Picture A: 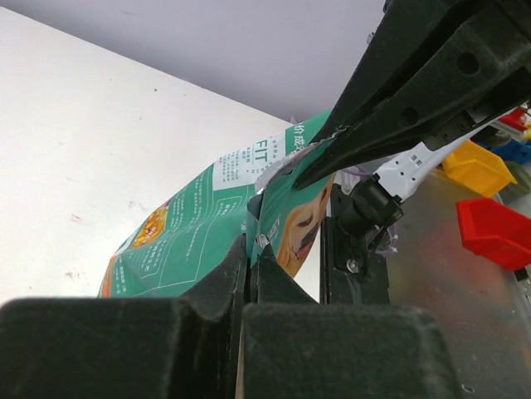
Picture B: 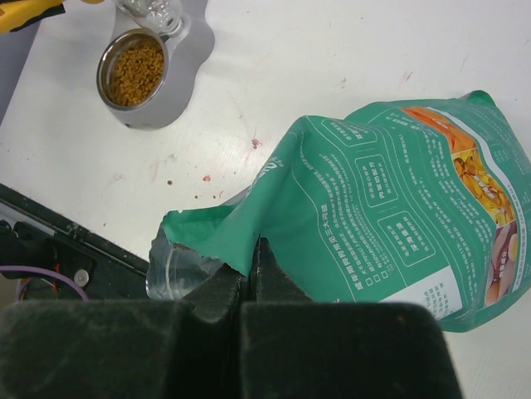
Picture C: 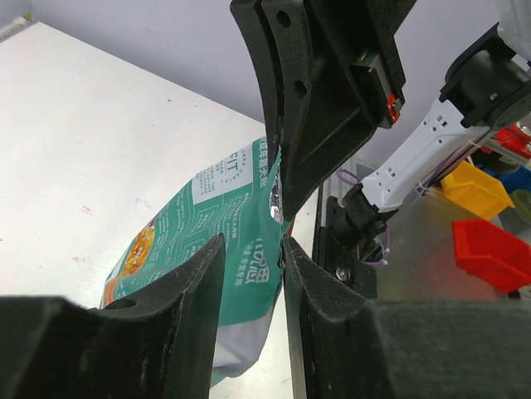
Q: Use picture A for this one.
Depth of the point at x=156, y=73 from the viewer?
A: About 68.9 centimeters from the camera.
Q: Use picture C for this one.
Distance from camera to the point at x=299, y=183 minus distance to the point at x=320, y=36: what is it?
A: 4.8 centimeters behind.
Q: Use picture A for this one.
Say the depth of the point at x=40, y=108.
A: That's 53.1 centimeters.
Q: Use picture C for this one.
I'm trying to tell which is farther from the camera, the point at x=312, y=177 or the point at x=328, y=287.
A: Looks like the point at x=312, y=177.
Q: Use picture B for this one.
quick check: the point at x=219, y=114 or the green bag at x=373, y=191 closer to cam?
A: I'd say the green bag at x=373, y=191.
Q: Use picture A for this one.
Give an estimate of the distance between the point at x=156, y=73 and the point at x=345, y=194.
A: It's about 47.8 centimeters.
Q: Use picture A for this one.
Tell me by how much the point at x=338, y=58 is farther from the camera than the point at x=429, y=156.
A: Depth difference is 23.2 centimeters.
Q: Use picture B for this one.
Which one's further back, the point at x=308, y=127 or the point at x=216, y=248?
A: Looks like the point at x=308, y=127.
